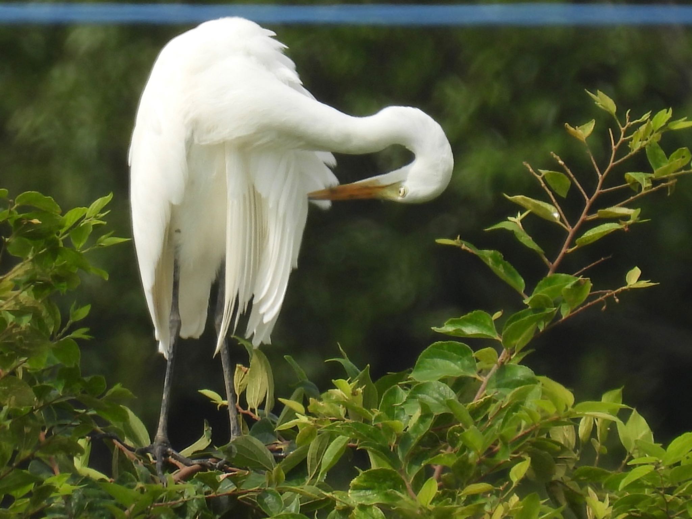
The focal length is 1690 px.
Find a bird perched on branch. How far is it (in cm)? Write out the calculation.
Pixel: (247, 180)
Edge pixels: (153, 450), (299, 80)
Size in the image = √((299 - 153)² + (450 - 80)²) = 398 px
Real size ≈ 56.0 cm
Depth = focal length · real size / size in the image = 1690 · 56.0 / 398 = 237.8 cm
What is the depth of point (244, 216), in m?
2.430
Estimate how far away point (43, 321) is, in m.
1.744
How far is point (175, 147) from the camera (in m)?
2.331
